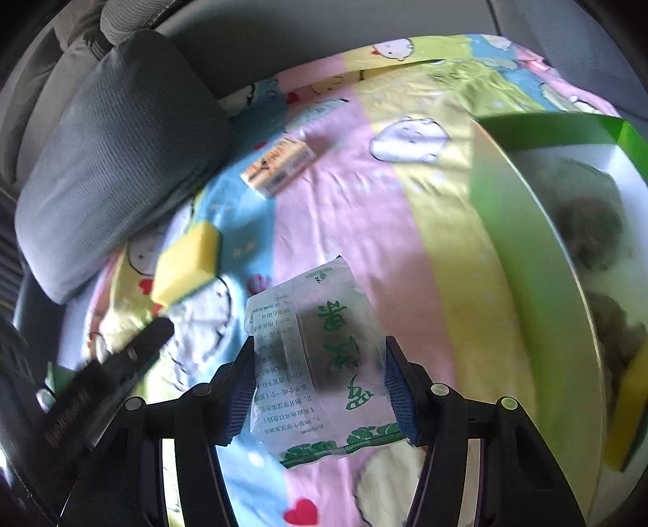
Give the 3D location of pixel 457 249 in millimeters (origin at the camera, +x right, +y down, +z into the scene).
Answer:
(93, -20, 153)

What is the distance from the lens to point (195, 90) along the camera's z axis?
264 mm

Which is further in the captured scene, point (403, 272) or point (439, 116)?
point (439, 116)

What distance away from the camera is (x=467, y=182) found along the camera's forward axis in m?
0.167

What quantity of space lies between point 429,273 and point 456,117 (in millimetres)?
188

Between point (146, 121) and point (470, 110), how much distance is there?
0.404 metres

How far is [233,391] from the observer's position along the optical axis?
7.4cm

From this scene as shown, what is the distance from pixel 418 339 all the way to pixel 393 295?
0.034 meters

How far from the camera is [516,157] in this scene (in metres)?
0.118

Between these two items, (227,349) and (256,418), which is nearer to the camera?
(256,418)

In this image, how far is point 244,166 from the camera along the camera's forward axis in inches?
11.42

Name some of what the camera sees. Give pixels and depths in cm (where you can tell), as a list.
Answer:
- green box (523, 251): 9.9 cm
- clear plastic packet (316, 365)

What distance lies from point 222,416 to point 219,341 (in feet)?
0.490

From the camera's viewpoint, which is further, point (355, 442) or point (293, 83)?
point (293, 83)

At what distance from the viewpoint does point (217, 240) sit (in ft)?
0.788

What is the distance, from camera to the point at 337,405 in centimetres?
9.7

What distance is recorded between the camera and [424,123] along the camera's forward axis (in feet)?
0.694

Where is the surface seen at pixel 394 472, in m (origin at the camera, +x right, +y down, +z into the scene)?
(0.044, 0.117, 0.112)
